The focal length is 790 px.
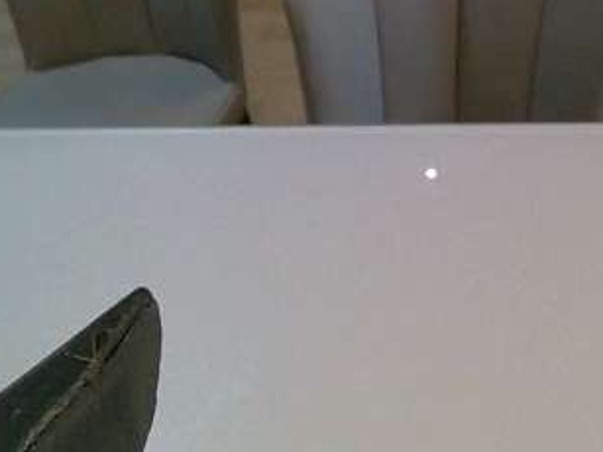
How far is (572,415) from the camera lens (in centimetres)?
50.2

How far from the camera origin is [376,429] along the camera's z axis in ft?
1.677

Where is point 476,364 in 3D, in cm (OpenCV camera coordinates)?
(12.2, 9.7, 54.6)

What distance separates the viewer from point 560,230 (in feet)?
2.117

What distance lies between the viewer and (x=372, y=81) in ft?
3.515

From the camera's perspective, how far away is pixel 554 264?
61.5 cm

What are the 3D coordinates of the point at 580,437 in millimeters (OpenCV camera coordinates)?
(176, 134, 488)

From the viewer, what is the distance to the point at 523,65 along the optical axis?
1030 millimetres

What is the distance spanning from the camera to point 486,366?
1.783ft

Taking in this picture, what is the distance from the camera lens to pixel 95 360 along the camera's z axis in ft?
0.294

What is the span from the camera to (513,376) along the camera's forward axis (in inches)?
20.97

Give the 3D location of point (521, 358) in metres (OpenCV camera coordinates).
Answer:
(0.154, 0.093, 0.544)
